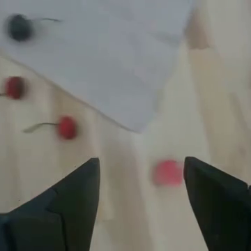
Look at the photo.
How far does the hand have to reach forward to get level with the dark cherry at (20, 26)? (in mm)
153
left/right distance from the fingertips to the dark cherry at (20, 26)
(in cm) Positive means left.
+11.3
